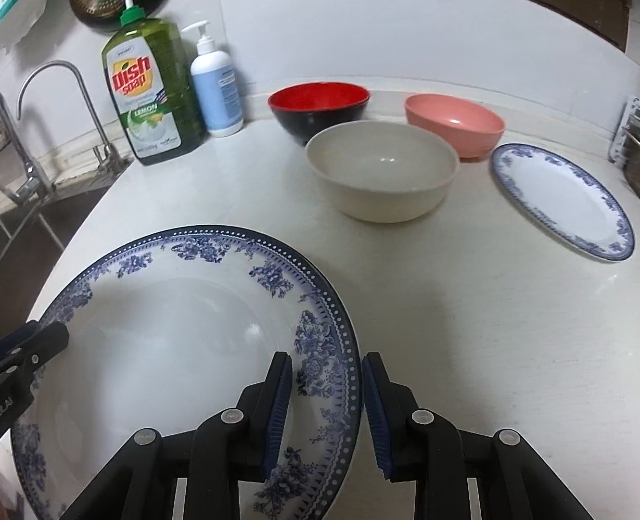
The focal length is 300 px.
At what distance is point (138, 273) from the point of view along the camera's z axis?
0.173 meters

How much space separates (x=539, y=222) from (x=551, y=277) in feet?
0.239

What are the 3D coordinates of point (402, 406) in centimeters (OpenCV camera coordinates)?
(2.4, 4.3, 7.7)

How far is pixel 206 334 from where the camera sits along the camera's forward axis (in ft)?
0.527

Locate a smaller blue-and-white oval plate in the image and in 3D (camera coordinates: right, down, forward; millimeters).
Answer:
[562,200], at (284, -76, 258)

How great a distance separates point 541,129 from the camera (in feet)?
1.197

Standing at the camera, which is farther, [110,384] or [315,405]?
[110,384]

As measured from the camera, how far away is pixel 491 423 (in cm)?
12.8

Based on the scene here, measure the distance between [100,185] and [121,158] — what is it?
6.1 cm

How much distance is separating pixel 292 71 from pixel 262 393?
440 millimetres

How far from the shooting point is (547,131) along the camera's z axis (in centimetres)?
36.4

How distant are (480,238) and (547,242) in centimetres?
7.8

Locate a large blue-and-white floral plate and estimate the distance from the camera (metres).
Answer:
(187,316), 0.167 metres

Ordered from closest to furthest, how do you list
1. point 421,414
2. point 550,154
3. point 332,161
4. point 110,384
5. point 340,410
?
1. point 421,414
2. point 340,410
3. point 110,384
4. point 332,161
5. point 550,154

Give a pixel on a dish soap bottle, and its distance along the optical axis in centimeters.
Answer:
(153,104), 30.6 centimeters

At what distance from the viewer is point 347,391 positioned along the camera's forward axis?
0.106m

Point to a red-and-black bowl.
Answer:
[319,107]

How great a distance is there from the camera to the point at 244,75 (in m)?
0.385

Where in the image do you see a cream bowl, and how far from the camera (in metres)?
[382, 171], 0.278 metres

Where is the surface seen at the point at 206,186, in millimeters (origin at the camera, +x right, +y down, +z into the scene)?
(-127, -84, 309)

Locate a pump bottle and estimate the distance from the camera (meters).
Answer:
(216, 90), 0.340 meters

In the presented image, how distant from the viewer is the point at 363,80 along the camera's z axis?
380mm

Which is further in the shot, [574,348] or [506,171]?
[506,171]
